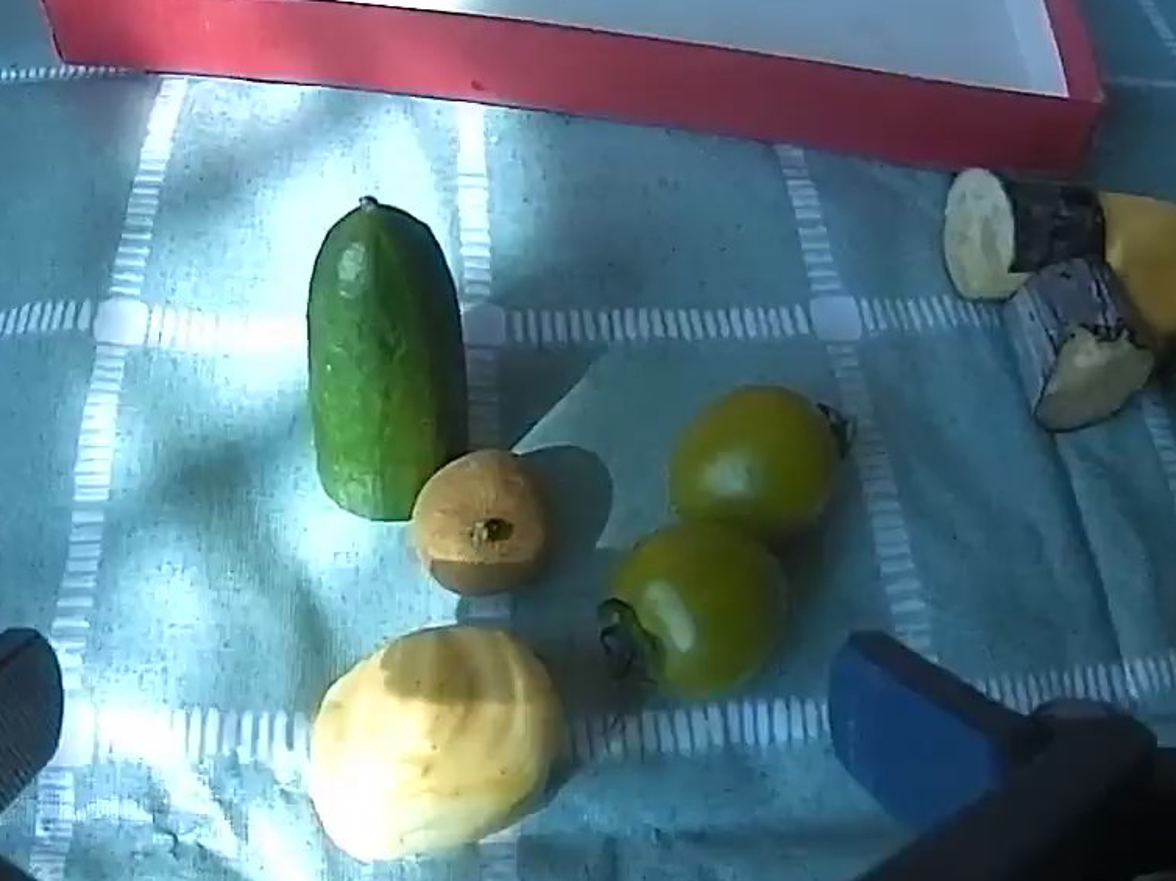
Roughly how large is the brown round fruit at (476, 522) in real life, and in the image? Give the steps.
Actual size ≈ 2.8 cm
Endpoints: (460, 458), (494, 592)
Apparent size = sqrt((494 - 460)^2 + (592 - 458)^2) = 138 px
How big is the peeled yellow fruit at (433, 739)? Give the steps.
Actual size ≈ 4.5 cm
Endpoints: (310, 764), (561, 714)
Apparent size = sqrt((561 - 310)^2 + (764 - 714)^2) = 256 px
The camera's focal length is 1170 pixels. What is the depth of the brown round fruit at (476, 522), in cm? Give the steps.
Depth = focal length * actual size / apparent size = 1170 * 2.8 / 138 = 23.7 cm
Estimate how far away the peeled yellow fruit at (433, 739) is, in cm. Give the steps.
Depth = focal length * actual size / apparent size = 1170 * 4.5 / 256 = 20.6 cm
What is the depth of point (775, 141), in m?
0.318
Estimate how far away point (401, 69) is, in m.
0.319
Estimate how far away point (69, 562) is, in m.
0.242
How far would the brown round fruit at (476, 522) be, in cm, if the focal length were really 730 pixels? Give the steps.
Depth = focal length * actual size / apparent size = 730 * 2.8 / 138 = 14.8 cm
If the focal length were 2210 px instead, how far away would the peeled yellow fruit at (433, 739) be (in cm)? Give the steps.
Depth = focal length * actual size / apparent size = 2210 * 4.5 / 256 = 38.8 cm
